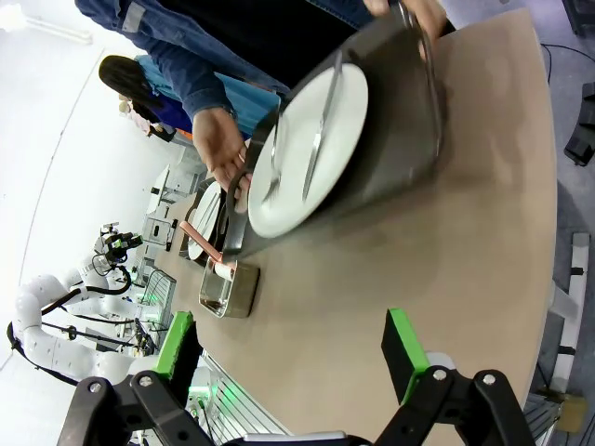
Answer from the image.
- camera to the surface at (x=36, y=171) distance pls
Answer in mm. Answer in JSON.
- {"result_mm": 3791}
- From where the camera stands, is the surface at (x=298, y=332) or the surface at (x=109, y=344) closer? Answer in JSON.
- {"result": "surface at (x=298, y=332)"}
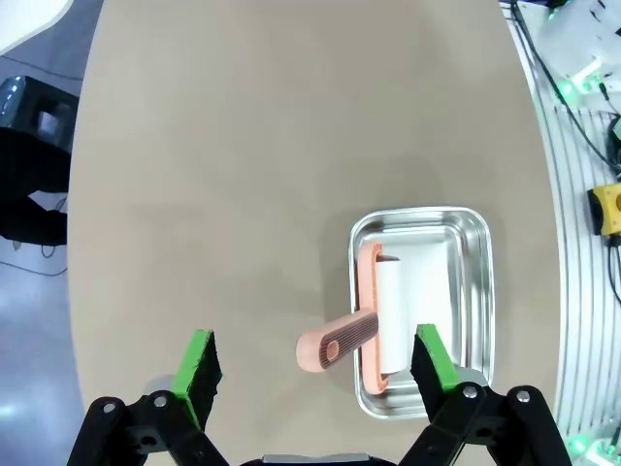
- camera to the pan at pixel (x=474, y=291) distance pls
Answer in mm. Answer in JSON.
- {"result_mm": 311}
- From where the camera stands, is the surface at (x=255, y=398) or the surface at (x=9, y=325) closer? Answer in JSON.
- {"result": "surface at (x=255, y=398)"}
